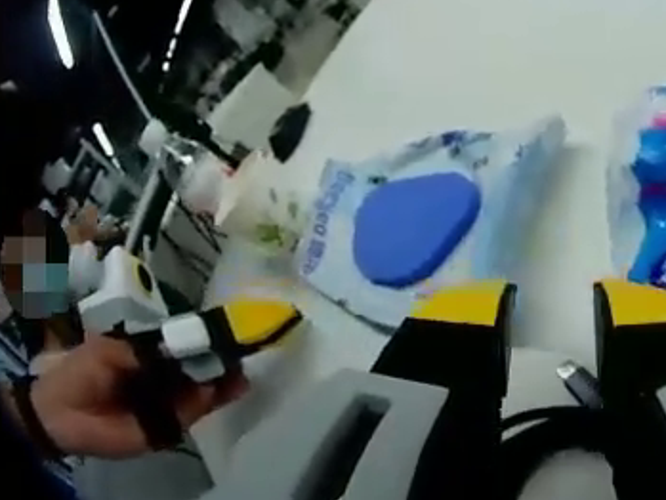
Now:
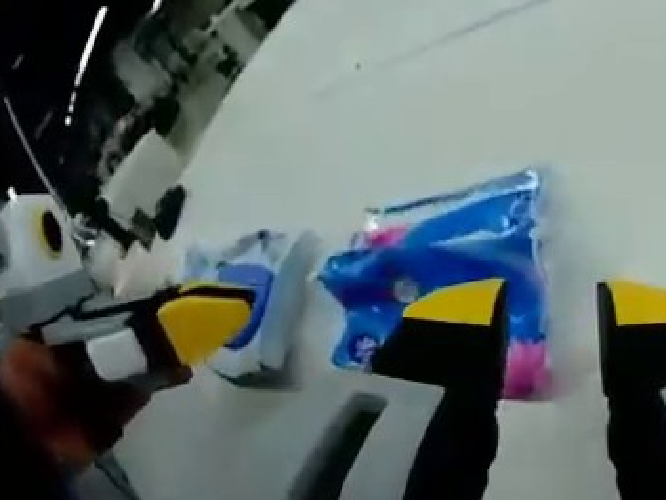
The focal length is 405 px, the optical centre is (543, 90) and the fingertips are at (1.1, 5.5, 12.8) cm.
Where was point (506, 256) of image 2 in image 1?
out of view
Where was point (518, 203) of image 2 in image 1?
out of view
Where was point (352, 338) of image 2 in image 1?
[659, 253]
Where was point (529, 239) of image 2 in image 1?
out of view
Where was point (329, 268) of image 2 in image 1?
[645, 149]
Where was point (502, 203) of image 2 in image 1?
out of view
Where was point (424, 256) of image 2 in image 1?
out of view
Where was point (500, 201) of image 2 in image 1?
out of view
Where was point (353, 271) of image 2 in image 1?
out of view
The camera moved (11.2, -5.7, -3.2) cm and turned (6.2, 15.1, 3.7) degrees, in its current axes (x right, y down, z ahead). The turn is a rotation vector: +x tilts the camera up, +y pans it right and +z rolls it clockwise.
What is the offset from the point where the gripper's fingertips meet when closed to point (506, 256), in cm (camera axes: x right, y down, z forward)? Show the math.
Match in image 1: out of view, so can't triangulate
Estimated depth ≈ 15.9 cm
Right of the camera ≈ -1.5 cm
Down from the camera ≈ 7.0 cm
From the fingertips = (right, down, depth) - fingertips = (-1.5, 7.0, 15.9) - (1.1, 5.5, 12.8) = (-2.6, 1.5, 3.1) cm
Between the fingers? no
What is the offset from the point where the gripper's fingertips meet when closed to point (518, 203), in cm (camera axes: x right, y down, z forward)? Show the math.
Match in image 1: out of view, so can't triangulate
Estimated depth ≈ 18.5 cm
Right of the camera = (x - centre x) * depth / focal length = (518 - 543) * 18.5 / 405 = -1.1 cm
Down from the camera = (y - centre y) * depth / focal length = (203 - 90) * 18.5 / 405 = 5.2 cm
From the fingertips = (right, down, depth) - fingertips = (-1.1, 5.2, 18.5) - (1.1, 5.5, 12.8) = (-2.2, -0.3, 5.7) cm
Between the fingers? no
